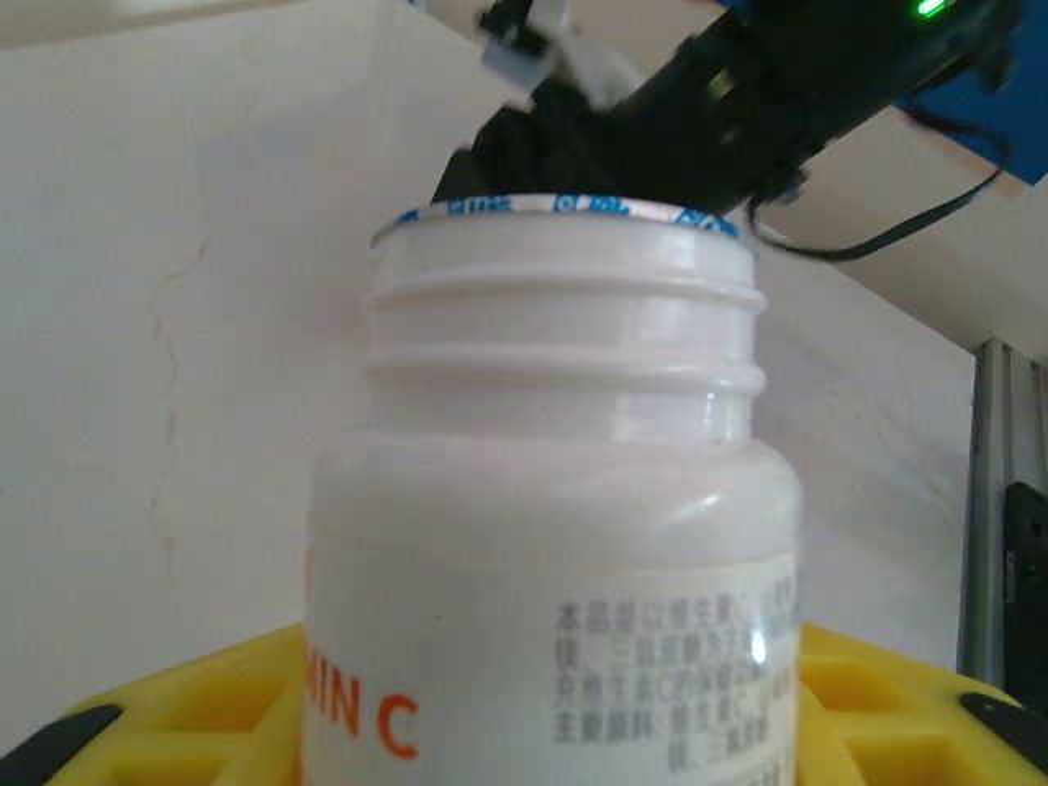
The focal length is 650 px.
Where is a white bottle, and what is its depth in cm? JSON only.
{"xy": [554, 531], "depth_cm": 4.9}
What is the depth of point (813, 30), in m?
0.185
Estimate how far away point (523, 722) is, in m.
0.048
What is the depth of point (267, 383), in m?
0.328
